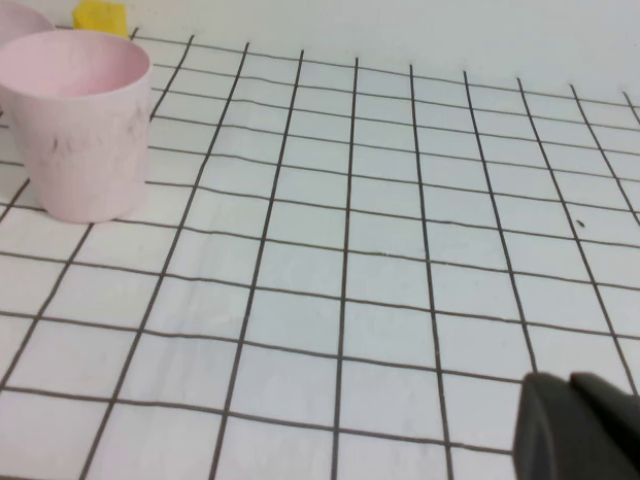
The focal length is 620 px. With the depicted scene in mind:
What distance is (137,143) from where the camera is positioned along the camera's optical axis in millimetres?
361

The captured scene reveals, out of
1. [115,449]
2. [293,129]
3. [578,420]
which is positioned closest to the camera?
[578,420]

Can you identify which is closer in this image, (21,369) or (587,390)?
(587,390)

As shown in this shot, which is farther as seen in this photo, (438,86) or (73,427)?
(438,86)

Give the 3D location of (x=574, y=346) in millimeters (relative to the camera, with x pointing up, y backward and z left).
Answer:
(-62, -364, -147)

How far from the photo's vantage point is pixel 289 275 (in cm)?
37.1

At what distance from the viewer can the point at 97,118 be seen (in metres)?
0.32

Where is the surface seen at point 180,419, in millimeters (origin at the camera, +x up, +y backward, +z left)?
(-85, -294, 66)

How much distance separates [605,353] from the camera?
0.36 m

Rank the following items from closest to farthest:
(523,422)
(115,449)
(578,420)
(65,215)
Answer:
1. (578,420)
2. (523,422)
3. (115,449)
4. (65,215)

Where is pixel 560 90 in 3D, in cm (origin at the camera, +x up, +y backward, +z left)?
(14.0, -58.8, -22.3)

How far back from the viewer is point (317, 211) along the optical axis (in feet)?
1.37

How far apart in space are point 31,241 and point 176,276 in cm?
8.6

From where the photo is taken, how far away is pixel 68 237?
14.42 inches

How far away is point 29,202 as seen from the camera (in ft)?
1.25

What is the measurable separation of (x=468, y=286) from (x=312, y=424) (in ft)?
0.46

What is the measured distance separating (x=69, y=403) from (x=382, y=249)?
0.20 m

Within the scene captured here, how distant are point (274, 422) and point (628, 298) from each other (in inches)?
9.61

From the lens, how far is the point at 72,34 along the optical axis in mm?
351

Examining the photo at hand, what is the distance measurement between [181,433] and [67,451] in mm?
50

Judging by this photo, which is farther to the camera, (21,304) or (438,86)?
(438,86)

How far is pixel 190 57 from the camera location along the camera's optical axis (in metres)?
0.54

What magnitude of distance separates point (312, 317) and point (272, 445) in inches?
3.17
